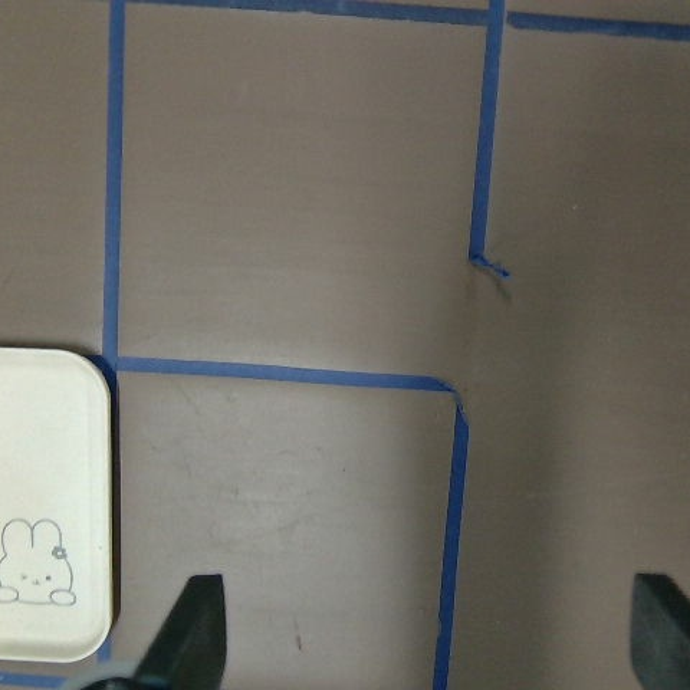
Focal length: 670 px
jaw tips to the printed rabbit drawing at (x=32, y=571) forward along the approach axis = 29.3 centimeters.
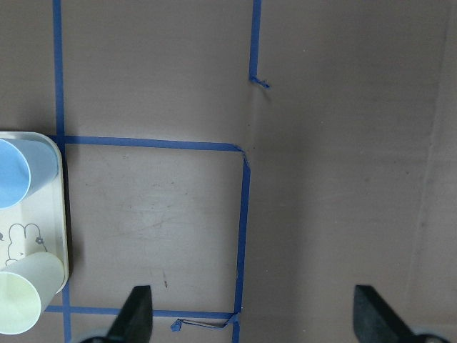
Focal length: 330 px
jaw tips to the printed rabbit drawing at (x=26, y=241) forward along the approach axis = 28.1 centimeters.
